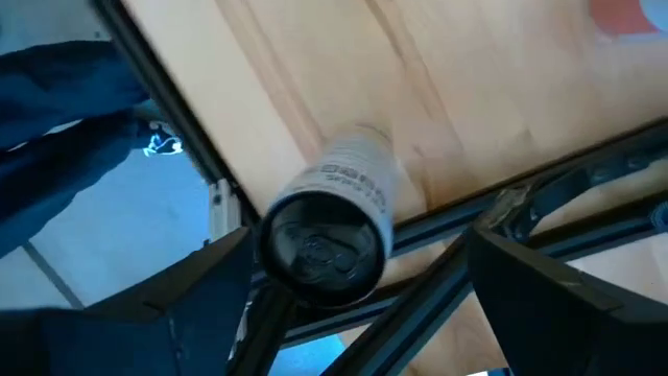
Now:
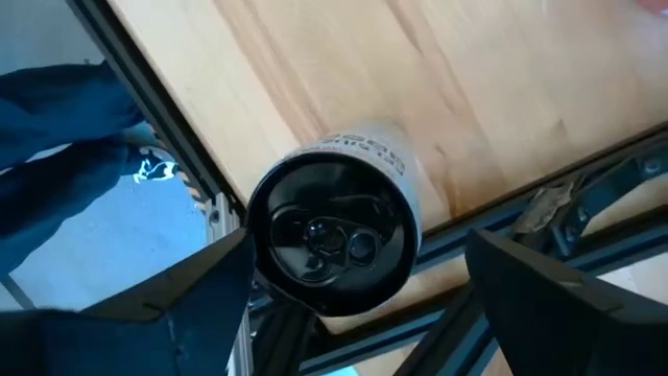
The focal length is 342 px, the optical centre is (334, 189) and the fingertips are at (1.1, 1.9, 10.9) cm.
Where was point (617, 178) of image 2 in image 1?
[568, 183]
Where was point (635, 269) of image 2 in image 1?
[584, 263]
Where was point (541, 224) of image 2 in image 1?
[494, 222]
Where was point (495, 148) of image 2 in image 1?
[468, 151]
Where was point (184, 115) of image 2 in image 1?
[190, 108]
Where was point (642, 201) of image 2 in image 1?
[591, 203]
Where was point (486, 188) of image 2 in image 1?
[459, 185]
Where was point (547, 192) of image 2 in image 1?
[508, 193]
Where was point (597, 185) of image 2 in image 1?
[549, 189]
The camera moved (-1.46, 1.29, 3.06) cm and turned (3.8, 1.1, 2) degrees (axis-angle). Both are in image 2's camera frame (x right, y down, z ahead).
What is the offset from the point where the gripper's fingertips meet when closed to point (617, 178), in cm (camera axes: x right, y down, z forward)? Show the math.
Same point in image 1: (568, 183)
Lens distortion: small
Corrected for the turn = (568, 183) rotated by (-3.8, -1.1, -2) degrees = (559, 198)
Shift in x = 559 - 617 = -58 px
Pixels from centre = 559 - 334 = 225 px
Depth = (focal length * move right - pixels from centre * move ahead) / shift = (342 * (-1.46) - 225 * 3.06) / (-58) = (-499.32 - 688.5) / (-58) = -1187.82 / (-58) = 20.5 cm
Right of the camera ≈ 17.2 cm
Down from the camera ≈ -0.7 cm
Offset = (right, down, depth) - fingertips = (17.2, -0.7, 20.5) - (1.1, 1.9, 10.9) = (16.1, -2.6, 9.6) cm
Would closing now pinch that exact spot? no
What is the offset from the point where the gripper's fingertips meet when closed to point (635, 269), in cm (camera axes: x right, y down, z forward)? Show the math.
Same point in image 1: (584, 263)
Lens distortion: small
Corrected for the turn = (584, 263) rotated by (-3.8, -1.1, -2) degrees = (581, 277)
Shift in x = 581 - 635 = -54 px
Pixels from centre = 581 - 334 = 247 px
Depth = (focal length * move right - pixels from centre * move ahead) / shift = (342 * (-1.46) - 247 * 3.06) / (-54) = (-499.32 - 755.82) / (-54) = -1255.14 / (-54) = 23.2 cm
Right of the camera ≈ 20.6 cm
Down from the camera ≈ 5.6 cm
Offset = (right, down, depth) - fingertips = (20.6, 5.6, 23.2) - (1.1, 1.9, 10.9) = (19.5, 3.7, 12.3) cm
Would closing now pinch that exact spot? no
